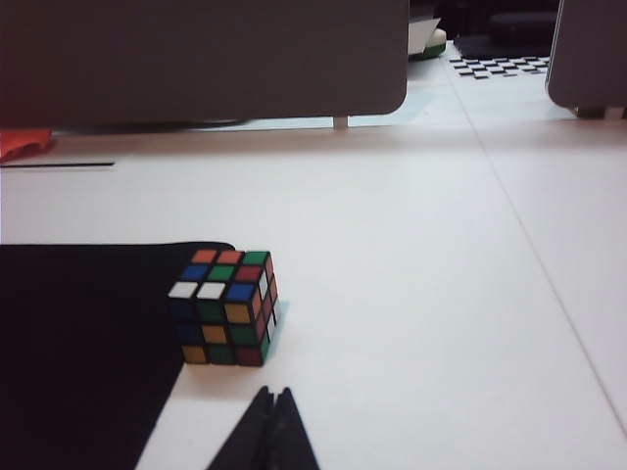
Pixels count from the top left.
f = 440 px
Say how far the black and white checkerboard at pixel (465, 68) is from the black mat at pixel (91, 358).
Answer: 95.4 cm
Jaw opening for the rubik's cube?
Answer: 8.1 cm
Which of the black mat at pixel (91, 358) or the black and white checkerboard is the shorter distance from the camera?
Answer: the black mat
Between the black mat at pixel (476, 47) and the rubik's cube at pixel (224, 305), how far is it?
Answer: 108.5 cm
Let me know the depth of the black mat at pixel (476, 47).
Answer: 112.3 cm
